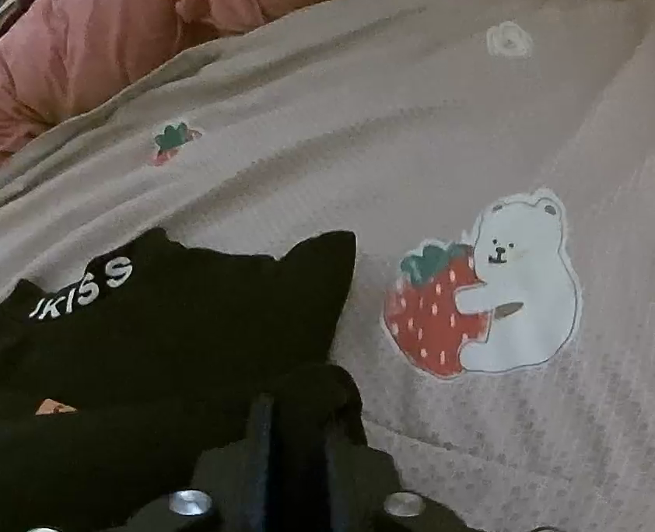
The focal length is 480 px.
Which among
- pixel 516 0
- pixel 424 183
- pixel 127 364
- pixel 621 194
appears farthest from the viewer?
pixel 516 0

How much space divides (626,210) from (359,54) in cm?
25.7

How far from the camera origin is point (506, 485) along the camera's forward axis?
0.427ft

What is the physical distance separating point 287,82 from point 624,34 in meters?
0.271

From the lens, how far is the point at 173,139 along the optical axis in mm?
392

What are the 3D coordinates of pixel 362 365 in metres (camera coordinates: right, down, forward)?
(0.014, 0.039, 0.186)

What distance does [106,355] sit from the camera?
22.5 centimetres

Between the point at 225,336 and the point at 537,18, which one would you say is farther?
the point at 537,18

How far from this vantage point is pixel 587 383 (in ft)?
0.464

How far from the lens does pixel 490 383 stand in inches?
6.25

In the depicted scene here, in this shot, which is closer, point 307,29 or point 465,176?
point 465,176

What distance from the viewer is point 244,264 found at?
238mm

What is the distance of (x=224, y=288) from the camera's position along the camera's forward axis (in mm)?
228

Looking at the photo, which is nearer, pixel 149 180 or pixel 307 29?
pixel 149 180

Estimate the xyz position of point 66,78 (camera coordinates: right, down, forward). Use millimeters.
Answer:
(-291, -219, 453)

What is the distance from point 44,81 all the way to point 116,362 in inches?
16.30

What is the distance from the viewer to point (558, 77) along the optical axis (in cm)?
25.6

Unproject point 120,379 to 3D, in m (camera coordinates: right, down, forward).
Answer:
(-0.099, 0.054, 0.209)

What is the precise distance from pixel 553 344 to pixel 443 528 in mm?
110

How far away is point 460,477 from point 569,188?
139mm

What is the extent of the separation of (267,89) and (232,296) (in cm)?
23.4

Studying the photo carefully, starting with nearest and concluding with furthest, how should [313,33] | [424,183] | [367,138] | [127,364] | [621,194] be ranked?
[621,194] → [127,364] → [424,183] → [367,138] → [313,33]

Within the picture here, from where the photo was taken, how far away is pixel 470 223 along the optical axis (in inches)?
8.32
